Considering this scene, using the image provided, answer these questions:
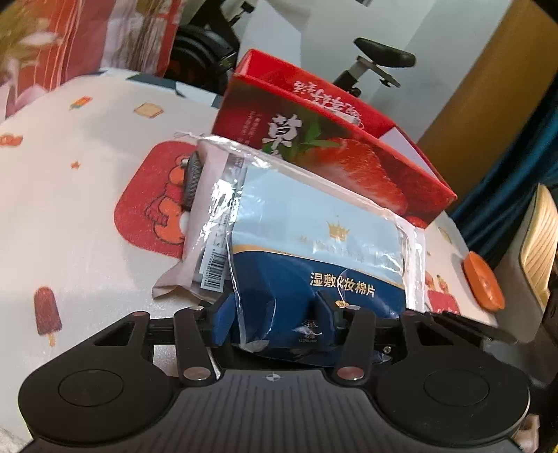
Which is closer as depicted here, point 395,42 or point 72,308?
point 72,308

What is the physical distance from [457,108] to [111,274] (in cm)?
91.3

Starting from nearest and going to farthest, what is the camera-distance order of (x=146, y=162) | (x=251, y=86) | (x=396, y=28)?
(x=251, y=86) < (x=146, y=162) < (x=396, y=28)

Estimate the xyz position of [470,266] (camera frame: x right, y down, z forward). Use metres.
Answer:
(0.413, 0.066, 0.434)

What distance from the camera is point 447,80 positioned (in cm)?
64.2

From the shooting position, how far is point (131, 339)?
69 millimetres

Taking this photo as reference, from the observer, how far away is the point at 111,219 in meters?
0.196

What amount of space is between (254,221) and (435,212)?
258mm

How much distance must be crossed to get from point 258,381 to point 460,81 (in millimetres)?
970

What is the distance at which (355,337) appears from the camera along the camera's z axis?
7.6cm

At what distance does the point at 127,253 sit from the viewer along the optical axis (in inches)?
7.30

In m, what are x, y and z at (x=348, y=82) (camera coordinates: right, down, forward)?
(0.280, -0.581, 0.844)

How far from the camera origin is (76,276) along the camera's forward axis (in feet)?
0.497

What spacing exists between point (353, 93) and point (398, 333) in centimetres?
101.5

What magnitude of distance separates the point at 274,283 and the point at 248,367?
5.9 centimetres

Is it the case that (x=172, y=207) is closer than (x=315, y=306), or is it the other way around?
(x=315, y=306)

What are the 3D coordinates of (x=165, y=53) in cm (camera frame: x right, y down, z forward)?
(-34.7, -57.6, 62.3)

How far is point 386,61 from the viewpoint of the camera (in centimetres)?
72.4

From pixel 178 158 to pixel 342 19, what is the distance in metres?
1.136

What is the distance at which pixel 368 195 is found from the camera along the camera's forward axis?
0.281 meters

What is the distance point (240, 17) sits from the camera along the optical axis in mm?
677

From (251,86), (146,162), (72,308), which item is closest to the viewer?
(72,308)

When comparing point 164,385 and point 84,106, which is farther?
point 84,106
